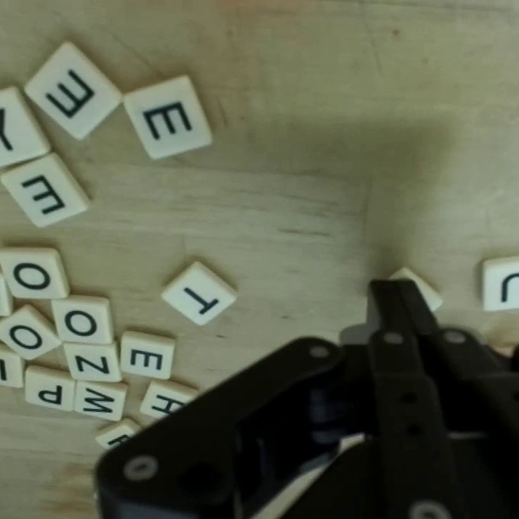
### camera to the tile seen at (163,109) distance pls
It's about 0.139 m away.

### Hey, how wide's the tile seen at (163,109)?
0.019 m wide.

